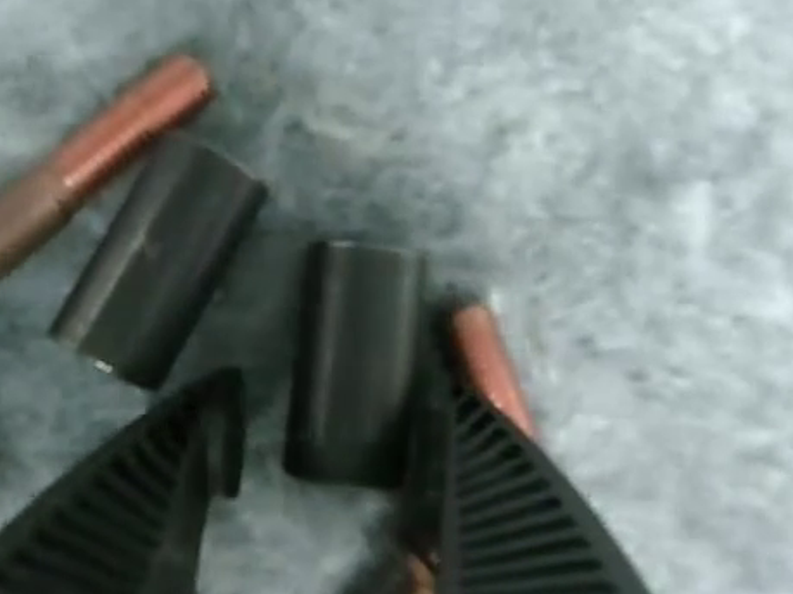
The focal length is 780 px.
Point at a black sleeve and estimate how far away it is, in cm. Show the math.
Location: (356, 363)
Edge pixels: (339, 482), (373, 246)
Apparent size = √((373 − 339)² + (482 − 246)²) = 238 px
True size ≈ 3.3 cm
Depth = focal length × true size / apparent size = 780 × 3.3 / 238 = 10.8 cm
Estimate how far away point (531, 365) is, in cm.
12.1
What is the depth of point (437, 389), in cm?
11.5
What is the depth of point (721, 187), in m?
0.129
